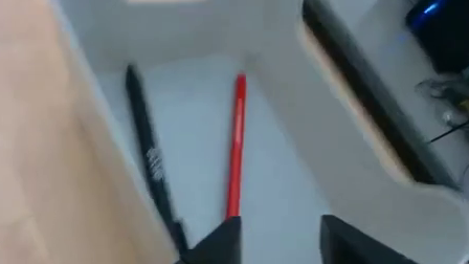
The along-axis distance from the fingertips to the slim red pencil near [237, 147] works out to 0.111 m.
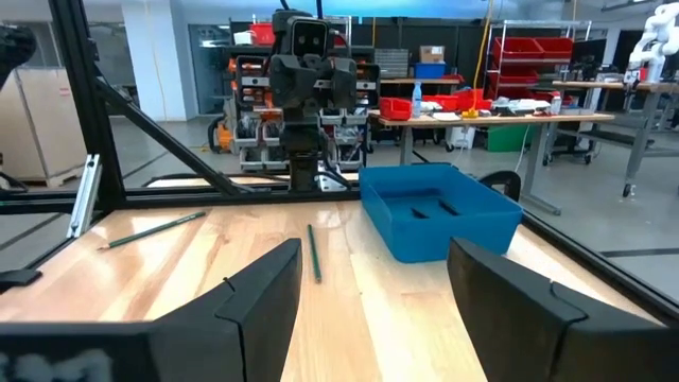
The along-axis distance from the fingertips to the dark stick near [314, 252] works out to 0.332 m.
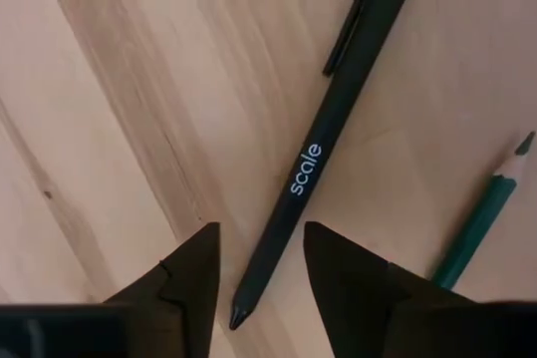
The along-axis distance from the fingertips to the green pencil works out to 0.013 m.
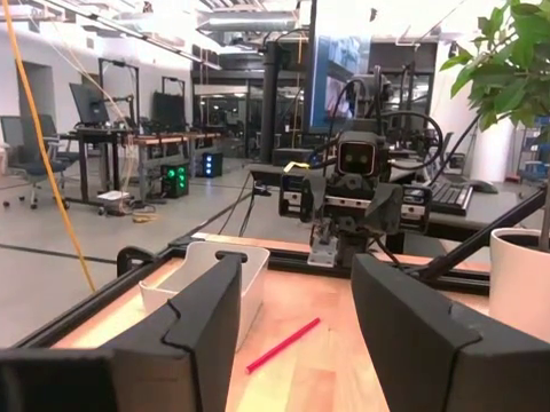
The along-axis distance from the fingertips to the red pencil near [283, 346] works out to 0.296 m.
